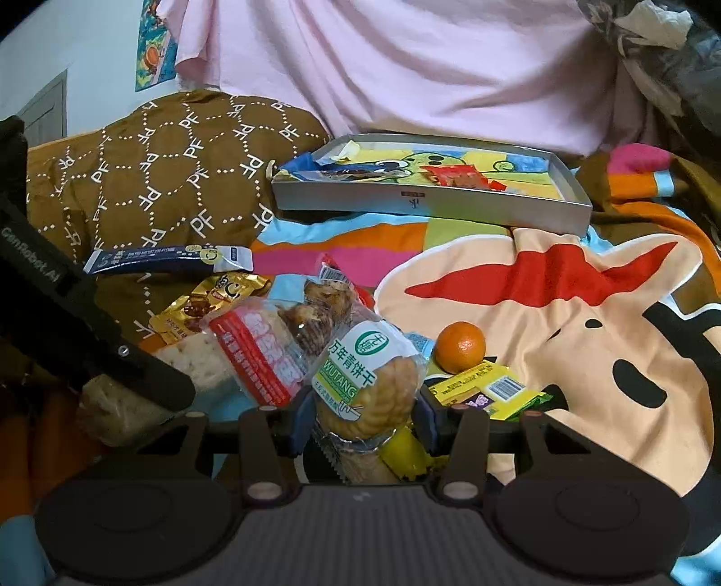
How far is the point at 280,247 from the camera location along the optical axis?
1.111ft

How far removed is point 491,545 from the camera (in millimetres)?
40

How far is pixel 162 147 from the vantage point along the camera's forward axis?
36.9cm

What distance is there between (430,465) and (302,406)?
69 millimetres

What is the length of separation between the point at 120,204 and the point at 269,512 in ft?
1.41

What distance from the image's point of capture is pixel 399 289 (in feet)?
0.93

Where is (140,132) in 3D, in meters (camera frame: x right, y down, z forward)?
(-0.341, -0.278, 0.374)

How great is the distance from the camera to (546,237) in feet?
0.89

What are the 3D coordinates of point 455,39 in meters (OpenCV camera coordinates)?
(0.161, -0.472, 0.416)

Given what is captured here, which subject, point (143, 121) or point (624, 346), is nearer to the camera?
point (624, 346)

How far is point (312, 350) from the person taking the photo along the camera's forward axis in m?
0.16

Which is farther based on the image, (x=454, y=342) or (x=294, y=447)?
(x=454, y=342)

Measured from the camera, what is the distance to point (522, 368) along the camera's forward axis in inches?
8.17

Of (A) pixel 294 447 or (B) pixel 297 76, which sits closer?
(A) pixel 294 447

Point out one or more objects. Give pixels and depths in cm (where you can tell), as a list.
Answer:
- bright cartoon-print blanket (563,307): 22.8 cm
- small orange mandarin (460,347): 21.4 cm
- green-and-white label (365,383): 12.1 cm
- shallow grey metal tray (450,205): 30.6 cm
- red-and-white wrapped cracker pack (257,357)
- yellow-and-green flat packet (495,386): 18.4 cm

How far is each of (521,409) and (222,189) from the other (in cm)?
38.1

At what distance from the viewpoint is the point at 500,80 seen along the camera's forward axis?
1.362ft

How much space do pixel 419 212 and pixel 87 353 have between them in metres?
0.30
